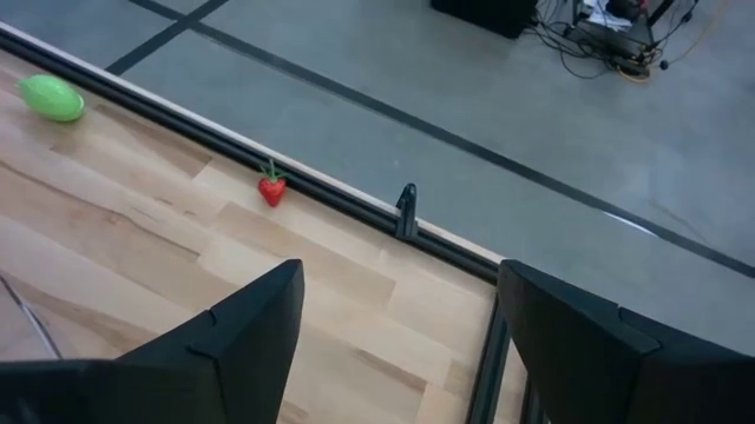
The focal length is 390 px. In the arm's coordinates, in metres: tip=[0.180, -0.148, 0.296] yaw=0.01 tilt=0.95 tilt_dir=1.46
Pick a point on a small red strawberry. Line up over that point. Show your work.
Small red strawberry: pixel (271, 186)
Spot straight below the gripper: (333, 405)
Gap right in the picture ≈ -0.091 m
Gap up in the picture ≈ 0.229 m
Picture right, in the arm's axes = (cos(yaw), sin(yaw)) = (cos(0.01), sin(0.01)) = (1.000, 0.010)
Picture up, in the arm's axes = (-sin(yaw), cos(yaw)) = (-0.010, 1.000)
Move = gap right × picture right + gap up × picture up = -0.091 × (1.000, 0.010) + 0.229 × (-0.010, 1.000) = (-0.093, 0.228) m
Goal = tip + move = (0.180, -0.148) + (-0.093, 0.228) = (0.087, 0.080) m
Distance to move = √((-0.093)² + 0.228²) = 0.246 m
Lined up already (within 0.02 m)? 0.246 ≥ 0.02, so no
